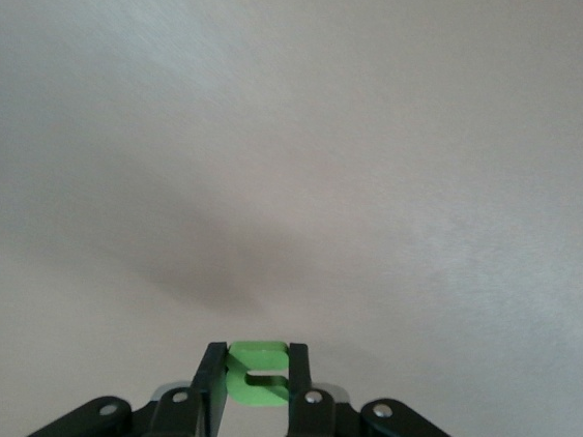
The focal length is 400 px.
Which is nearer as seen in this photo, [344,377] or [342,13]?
[342,13]

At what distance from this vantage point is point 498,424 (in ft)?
0.705

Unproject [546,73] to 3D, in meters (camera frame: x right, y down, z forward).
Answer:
(0.119, -0.068, 0.192)

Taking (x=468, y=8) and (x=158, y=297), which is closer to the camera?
(x=468, y=8)

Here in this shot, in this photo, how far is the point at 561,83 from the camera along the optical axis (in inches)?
7.56

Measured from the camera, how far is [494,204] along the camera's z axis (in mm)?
200

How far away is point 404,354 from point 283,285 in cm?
7.4

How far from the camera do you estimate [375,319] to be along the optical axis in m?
0.210

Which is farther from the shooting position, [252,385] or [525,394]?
[525,394]

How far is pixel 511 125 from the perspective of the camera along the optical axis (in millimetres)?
195

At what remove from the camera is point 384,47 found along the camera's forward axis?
0.193 meters

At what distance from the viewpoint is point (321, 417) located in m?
0.107

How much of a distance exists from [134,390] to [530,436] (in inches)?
8.65

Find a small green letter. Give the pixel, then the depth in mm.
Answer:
(258, 394), 149 mm

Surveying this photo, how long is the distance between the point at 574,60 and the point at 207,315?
0.715 feet

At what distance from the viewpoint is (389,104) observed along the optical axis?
7.74 inches

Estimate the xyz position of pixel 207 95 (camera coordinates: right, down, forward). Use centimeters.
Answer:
(-4.2, -6.1, 20.0)

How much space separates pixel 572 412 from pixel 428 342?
8.6cm
